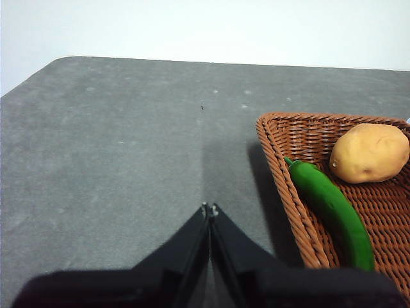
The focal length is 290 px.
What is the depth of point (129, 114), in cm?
46.7
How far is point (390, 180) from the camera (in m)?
0.339
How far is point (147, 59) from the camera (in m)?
0.719
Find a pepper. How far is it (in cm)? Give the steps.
Position in the image: (330, 208)
Opposite edges: (320, 219), (349, 202)
Apparent size = √((349 - 320)² + (219 - 202)²) = 34 px
True size ≈ 3.1 cm
Distance = focal length × true size / apparent size = 290 × 3.1 / 34 = 26.4 cm
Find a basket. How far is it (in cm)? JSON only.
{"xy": [275, 161], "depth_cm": 27.0}
